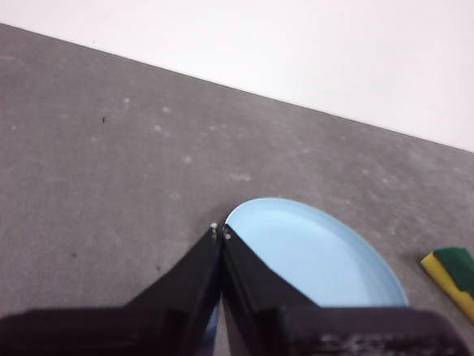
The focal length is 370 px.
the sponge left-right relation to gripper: right
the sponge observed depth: 45 cm
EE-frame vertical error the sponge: down 21 cm
